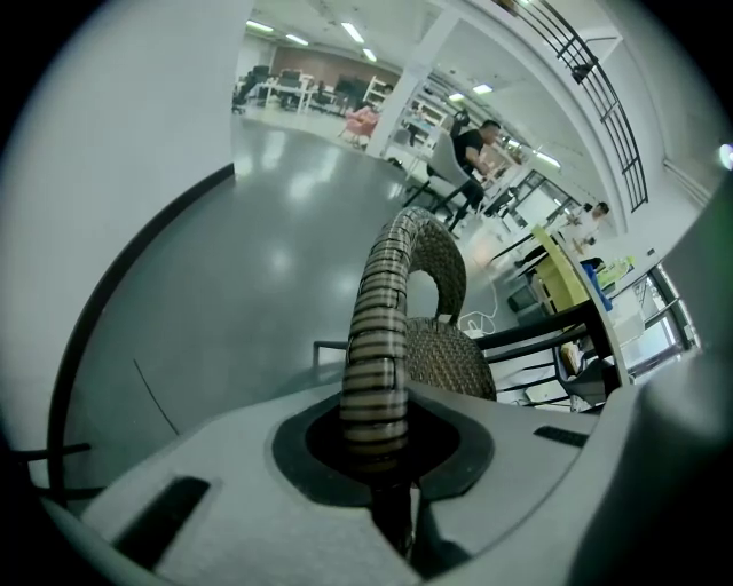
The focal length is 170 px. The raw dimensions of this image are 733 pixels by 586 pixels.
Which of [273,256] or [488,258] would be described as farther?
[488,258]

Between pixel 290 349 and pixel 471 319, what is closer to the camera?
pixel 290 349

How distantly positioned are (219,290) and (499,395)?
181.8cm

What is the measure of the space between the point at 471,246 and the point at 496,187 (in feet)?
5.913

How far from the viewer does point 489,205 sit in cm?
267.9

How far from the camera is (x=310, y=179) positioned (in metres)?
1.322

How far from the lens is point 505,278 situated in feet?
6.411

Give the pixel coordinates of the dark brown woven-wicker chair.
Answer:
(448, 355)

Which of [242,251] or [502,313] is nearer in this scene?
[242,251]

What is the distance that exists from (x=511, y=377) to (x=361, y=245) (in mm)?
1597

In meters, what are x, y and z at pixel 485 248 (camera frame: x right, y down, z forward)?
(1.578, -0.612, 2.139)

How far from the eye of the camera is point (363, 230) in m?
1.216

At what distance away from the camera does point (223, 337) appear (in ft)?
1.841

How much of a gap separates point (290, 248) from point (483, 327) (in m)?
1.467

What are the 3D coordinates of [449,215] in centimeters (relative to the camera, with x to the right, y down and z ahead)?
(99.6, -99.3, 201.9)

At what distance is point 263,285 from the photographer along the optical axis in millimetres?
735

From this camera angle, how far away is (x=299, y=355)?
0.667 metres

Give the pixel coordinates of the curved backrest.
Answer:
(384, 299)

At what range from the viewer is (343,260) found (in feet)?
3.283
